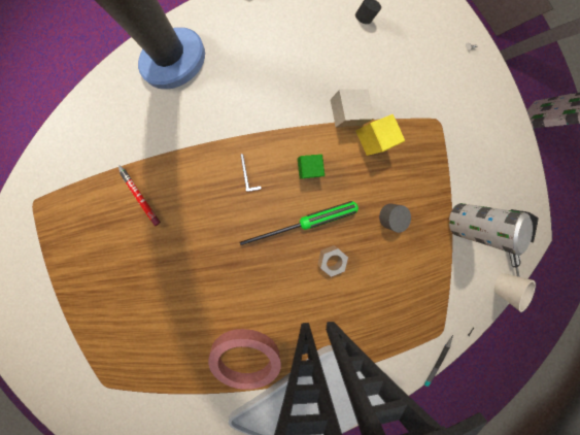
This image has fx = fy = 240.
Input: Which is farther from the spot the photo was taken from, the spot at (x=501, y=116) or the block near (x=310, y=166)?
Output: The spot at (x=501, y=116)
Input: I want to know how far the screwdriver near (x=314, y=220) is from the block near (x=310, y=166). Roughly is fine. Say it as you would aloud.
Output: Sixty-two millimetres
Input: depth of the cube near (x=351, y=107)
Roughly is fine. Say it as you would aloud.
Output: Two hundred forty-nine millimetres
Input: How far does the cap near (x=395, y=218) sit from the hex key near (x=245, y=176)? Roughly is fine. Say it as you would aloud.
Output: One hundred ninety millimetres
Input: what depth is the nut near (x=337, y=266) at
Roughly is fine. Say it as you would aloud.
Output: Three hundred two millimetres
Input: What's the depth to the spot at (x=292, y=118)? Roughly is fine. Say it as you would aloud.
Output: Two hundred seventy-nine millimetres
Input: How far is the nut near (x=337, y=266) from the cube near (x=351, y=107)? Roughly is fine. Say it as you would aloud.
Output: One hundred ninety-four millimetres
